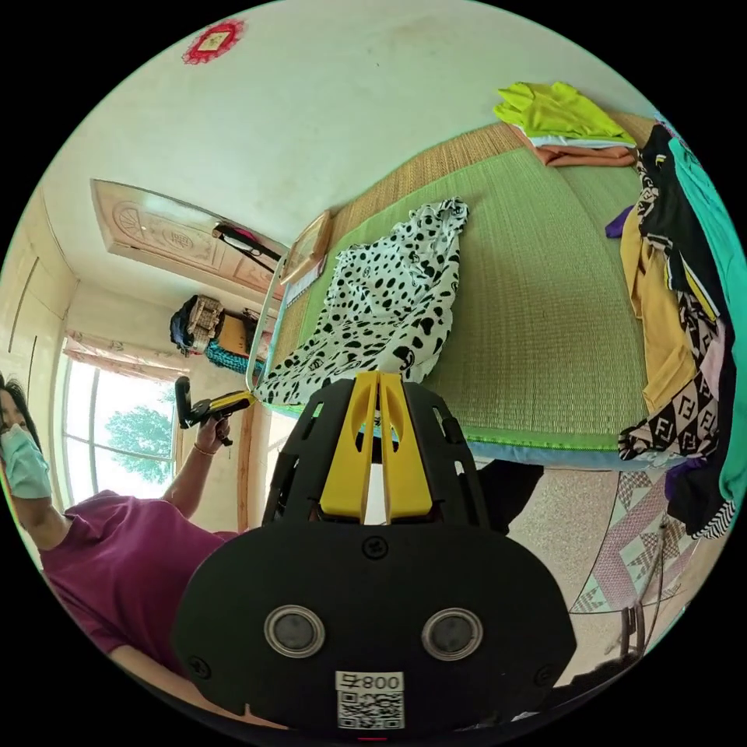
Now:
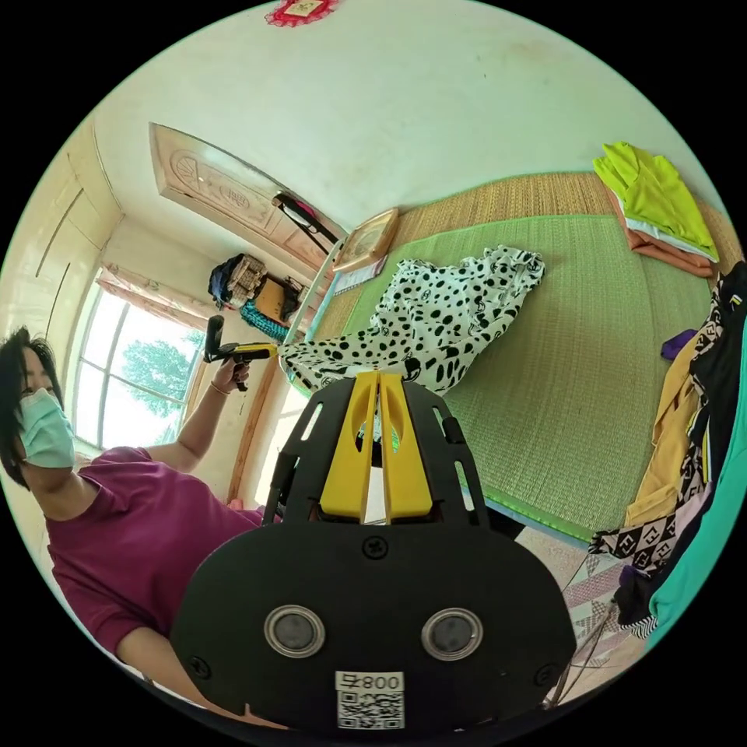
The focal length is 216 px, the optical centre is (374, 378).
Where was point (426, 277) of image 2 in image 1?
[363, 256]
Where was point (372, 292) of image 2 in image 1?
[319, 291]
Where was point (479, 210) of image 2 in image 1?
[401, 186]
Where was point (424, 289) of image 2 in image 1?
[364, 267]
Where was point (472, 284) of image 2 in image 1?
[404, 244]
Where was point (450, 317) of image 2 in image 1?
[393, 280]
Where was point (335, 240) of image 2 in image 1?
[278, 257]
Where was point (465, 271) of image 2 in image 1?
[396, 237]
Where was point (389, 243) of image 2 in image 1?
[327, 243]
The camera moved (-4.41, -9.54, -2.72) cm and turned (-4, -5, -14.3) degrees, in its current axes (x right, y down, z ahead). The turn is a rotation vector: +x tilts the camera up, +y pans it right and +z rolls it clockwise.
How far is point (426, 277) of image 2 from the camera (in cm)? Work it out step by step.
Match in image 1: (363, 256)
Lens distortion: too large to triangulate
Depth ≈ 59.0 cm
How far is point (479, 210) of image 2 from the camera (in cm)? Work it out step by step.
Match in image 1: (401, 186)
Lens distortion: too large to triangulate
Depth ≈ 53.6 cm
